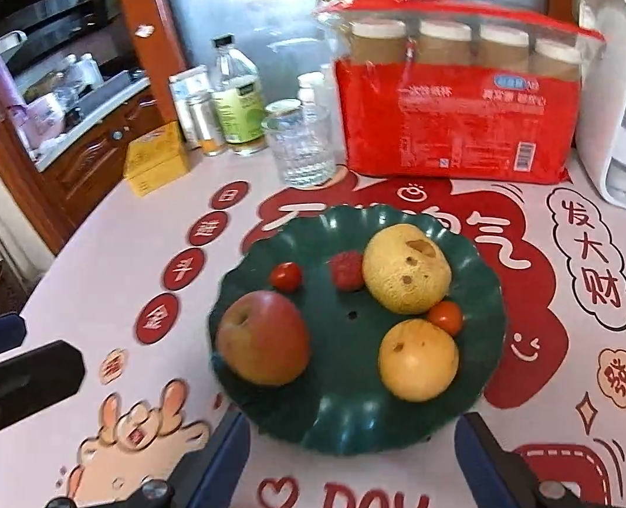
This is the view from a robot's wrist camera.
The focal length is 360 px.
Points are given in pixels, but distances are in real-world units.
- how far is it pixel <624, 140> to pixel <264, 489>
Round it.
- ~50 cm.
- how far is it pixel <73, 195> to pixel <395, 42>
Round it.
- ~134 cm.
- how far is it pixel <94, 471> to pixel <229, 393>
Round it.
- ~16 cm.
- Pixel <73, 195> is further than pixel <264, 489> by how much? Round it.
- ~98 cm.
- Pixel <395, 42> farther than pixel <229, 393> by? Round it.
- ~8 cm.
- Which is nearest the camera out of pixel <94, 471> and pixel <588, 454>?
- Pixel <588, 454>.
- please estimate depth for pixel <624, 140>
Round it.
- ~28 cm.
